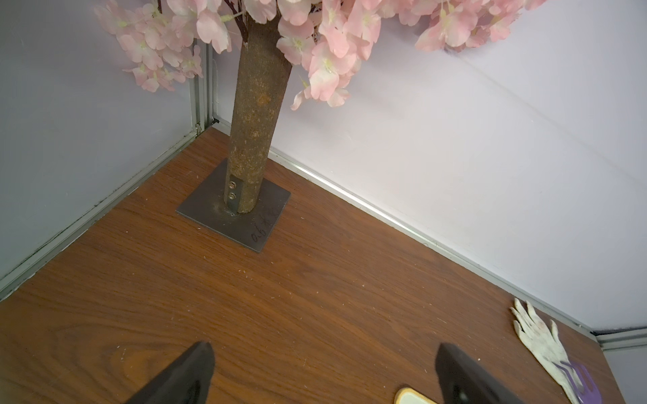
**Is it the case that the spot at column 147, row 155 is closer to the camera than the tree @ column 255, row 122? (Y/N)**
N

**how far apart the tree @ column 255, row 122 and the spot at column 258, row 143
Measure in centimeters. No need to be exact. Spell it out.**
Three centimetres

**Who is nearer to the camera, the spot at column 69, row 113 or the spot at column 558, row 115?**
The spot at column 69, row 113

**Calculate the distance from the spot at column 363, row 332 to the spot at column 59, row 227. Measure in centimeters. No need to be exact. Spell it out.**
Forty-seven centimetres

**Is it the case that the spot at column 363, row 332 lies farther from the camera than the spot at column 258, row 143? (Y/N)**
Y

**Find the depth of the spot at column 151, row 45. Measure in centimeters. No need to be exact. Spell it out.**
Twenty-eight centimetres

